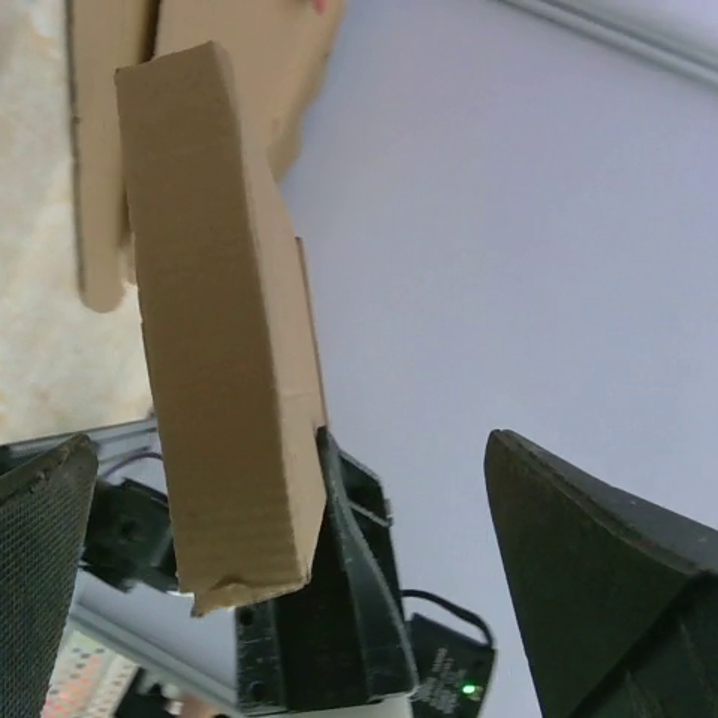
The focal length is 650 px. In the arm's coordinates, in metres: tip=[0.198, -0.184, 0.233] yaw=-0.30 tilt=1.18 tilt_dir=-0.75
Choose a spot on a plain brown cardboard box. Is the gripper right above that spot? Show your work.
Plain brown cardboard box: at (228, 322)
Where the gripper would land: (254, 424)
Offset right in the picture ≈ 0.018 m (measured in the arm's xy plane; from this camera angle, the point appears left of the landing spot)
Offset up in the picture ≈ 0.006 m
Picture right, in the arm's axes = (cos(yaw), sin(yaw)) = (cos(-0.30), sin(-0.30)) = (0.955, -0.296)
Picture up, in the arm's axes = (-sin(yaw), cos(yaw)) = (0.296, 0.955)
Move = offset right * picture right + offset up * picture up = 0.018 * (0.955, -0.296) + 0.006 * (0.296, 0.955) = (0.019, 0.000) m
Target = tip + move = (0.198, -0.184) + (0.019, 0.000) = (0.217, -0.184) m
Length of the move = sqrt(0.019^2 + 0.000^2) = 0.019 m
Lined up (within 0.02 m)? 0.019 < 0.02, so yes
